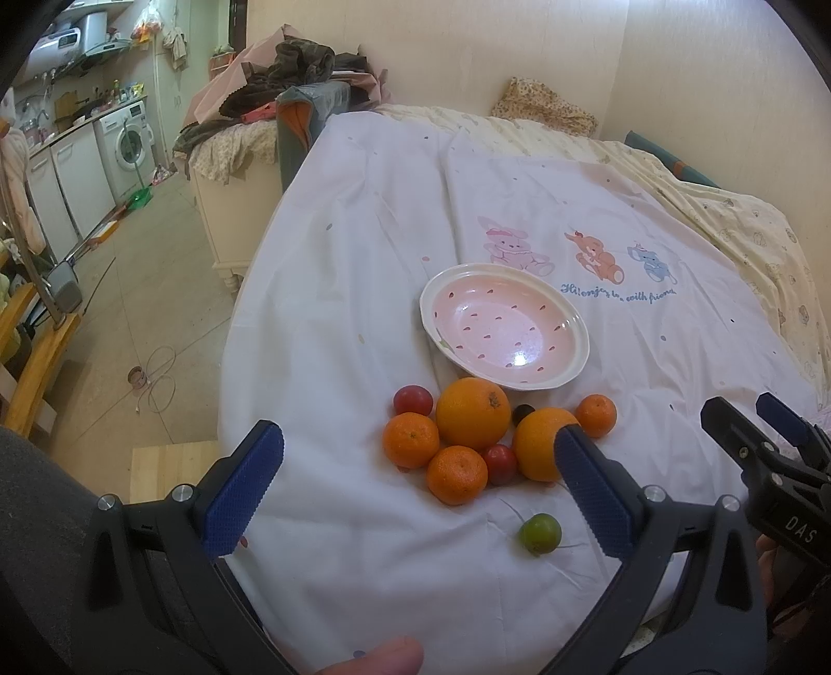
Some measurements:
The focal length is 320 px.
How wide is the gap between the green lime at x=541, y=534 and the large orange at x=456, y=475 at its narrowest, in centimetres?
4.3
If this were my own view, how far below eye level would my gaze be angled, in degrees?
49
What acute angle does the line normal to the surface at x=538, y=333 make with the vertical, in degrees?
6
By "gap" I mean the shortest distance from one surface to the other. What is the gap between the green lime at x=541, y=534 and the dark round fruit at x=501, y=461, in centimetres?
3.7
